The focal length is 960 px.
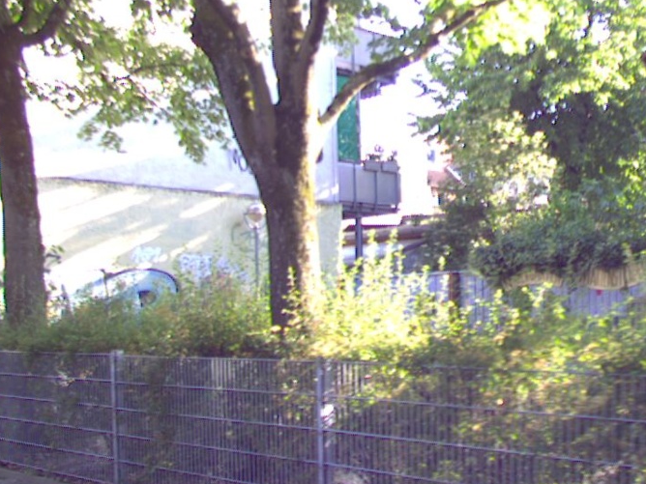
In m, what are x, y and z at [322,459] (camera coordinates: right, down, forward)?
(0.00, 1.28, 5.81)

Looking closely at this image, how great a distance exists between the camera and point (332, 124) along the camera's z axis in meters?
7.36

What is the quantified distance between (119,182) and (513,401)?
616 inches

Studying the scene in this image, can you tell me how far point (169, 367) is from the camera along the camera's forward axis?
7.17 metres

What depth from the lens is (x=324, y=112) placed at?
7280 mm

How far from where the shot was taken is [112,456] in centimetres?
904

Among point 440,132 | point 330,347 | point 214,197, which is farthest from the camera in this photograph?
point 440,132

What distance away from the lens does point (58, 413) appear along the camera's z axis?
8.45 meters

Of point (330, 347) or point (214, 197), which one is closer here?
point (330, 347)

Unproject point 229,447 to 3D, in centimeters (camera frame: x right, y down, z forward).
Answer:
(-69, 151, 729)

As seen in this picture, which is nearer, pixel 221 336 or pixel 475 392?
pixel 475 392

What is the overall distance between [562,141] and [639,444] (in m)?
23.9

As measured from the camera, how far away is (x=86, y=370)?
8.33 meters

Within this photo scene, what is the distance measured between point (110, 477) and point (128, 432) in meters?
0.78

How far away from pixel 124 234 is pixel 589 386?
15.1 metres

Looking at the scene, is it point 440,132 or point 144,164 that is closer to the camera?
point 144,164

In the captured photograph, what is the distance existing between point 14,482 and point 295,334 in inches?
144

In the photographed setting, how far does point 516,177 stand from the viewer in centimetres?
2389

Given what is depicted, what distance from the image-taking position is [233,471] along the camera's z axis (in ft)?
23.3

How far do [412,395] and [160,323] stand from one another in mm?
3804

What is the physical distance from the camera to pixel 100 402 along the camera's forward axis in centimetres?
784

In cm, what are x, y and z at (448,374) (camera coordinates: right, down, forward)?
(74, 75, 555)

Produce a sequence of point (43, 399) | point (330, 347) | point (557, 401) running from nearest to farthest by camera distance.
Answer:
point (557, 401) < point (330, 347) < point (43, 399)
